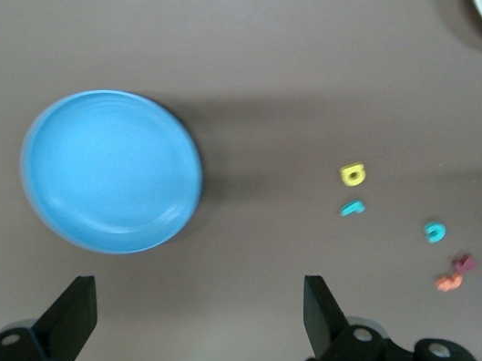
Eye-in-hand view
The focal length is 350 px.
To center the gripper on the blue plate at pixel <112, 169>, go left or right? left
Distance from the jaw tips to the blue plate at pixel <112, 169> along the approach axis? (Unit: centimeters) Number only. 25.6
